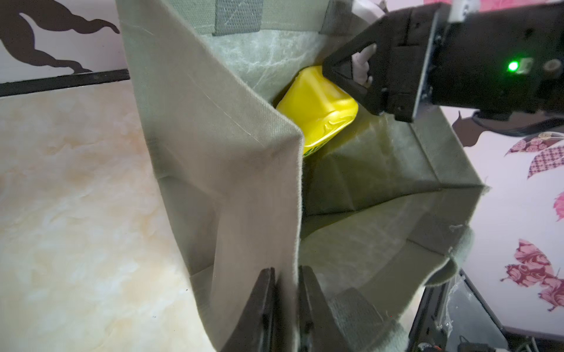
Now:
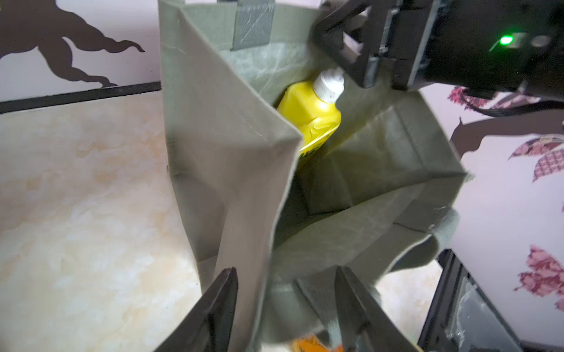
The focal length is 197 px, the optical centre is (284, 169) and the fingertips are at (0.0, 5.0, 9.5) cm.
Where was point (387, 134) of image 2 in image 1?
[393, 138]
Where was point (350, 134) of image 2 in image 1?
[352, 136]
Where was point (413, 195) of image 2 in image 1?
[425, 206]
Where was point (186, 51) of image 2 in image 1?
[154, 32]
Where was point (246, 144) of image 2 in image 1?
[235, 145]
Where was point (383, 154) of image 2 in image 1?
[388, 159]
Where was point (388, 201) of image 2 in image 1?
[398, 211]
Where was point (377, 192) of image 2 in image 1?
[383, 198]
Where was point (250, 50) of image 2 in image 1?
[237, 37]
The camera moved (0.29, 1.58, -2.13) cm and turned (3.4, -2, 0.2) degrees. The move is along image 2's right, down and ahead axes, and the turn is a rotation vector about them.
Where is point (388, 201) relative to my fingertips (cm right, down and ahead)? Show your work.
Match in image 1: (398, 211)
Lens distortion: small
Corrected for the turn = (398, 211) rotated by (-3.4, 2, -0.2) degrees = (409, 224)
Parallax in y = 224 - 201 = 23 px
Pixels from centre = 224 - 169 = 55 px
Depth = (focal length * move down - pixels from centre * move ahead) / parallax = (197 * 1.58 - 55 * (-2.13)) / 23 = (311.26 - (-117.15)) / 23 = 428.41 / 23 = 18.6 cm
Right of the camera = (x - centre x) * depth / focal length = (388 - 284) * 18.6 / 197 = 9.8 cm
Down from the camera = (y - centre y) * depth / focal length = (201 - 169) * 18.6 / 197 = 3.0 cm
Offset = (right, down, depth) - fingertips = (9.8, 3.0, 18.6) - (0.0, 5.0, 9.5) = (9.8, -2.0, 9.1) cm
Between the fingers? no
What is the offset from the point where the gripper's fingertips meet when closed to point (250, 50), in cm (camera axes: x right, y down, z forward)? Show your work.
Match in image 1: (237, 37)
Lens distortion: small
Corrected for the turn = (237, 37) rotated by (-3.4, 2, -0.2) degrees = (245, 54)
Parallax in x = 245 - 250 = -5 px, too small to triangulate
Estimated depth: about 17.5 cm
Right of the camera: about -3.0 cm
Down from the camera: about -9.9 cm
Offset = (right, down, depth) - fingertips = (-3.0, -9.9, 17.5) - (0.0, 5.0, 9.5) = (-3.0, -14.9, 8.0) cm
Between the fingers? no
